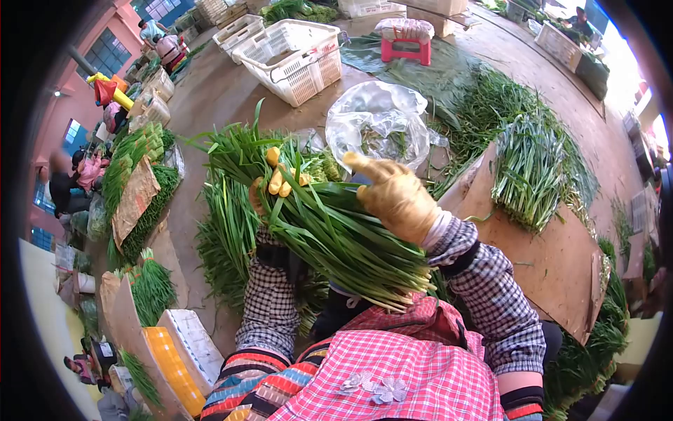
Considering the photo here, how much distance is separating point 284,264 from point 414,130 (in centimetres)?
91.6

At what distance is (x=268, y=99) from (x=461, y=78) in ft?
4.499

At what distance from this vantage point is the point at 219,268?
0.581 m

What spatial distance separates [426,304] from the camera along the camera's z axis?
1.256 feet

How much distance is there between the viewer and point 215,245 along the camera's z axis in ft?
1.914

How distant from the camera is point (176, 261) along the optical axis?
1.058 m

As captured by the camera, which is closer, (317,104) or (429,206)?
(429,206)

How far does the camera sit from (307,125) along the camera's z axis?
1.142m

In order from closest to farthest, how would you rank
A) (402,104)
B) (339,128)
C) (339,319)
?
(339,319) → (339,128) → (402,104)

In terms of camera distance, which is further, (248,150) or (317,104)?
(317,104)

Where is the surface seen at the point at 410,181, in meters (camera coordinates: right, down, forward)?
(0.086, -0.051, 0.282)

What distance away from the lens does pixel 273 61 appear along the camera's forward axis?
119.7cm

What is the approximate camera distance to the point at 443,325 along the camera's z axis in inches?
13.44

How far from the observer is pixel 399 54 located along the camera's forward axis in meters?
1.196

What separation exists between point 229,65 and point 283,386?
2.414 m

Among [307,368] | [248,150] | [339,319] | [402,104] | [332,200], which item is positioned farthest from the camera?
[402,104]

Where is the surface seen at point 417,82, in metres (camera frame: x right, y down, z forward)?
(0.446, -0.868, 1.113)

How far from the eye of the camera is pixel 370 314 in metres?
0.391

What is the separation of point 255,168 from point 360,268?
0.218m

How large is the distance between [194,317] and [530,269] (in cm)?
151.2

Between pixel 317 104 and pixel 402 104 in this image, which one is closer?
pixel 402 104

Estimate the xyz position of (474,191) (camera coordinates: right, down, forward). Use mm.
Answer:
(331, -71, 487)

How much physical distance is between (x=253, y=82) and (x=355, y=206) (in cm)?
170.1
